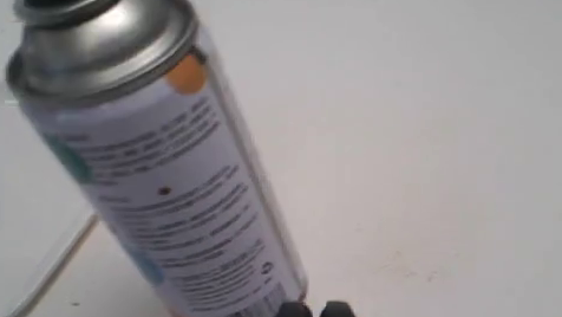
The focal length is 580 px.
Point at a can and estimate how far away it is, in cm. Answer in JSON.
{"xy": [154, 181], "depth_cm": 17.1}
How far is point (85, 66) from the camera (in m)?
0.151
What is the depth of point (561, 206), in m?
0.261
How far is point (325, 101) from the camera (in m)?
0.354
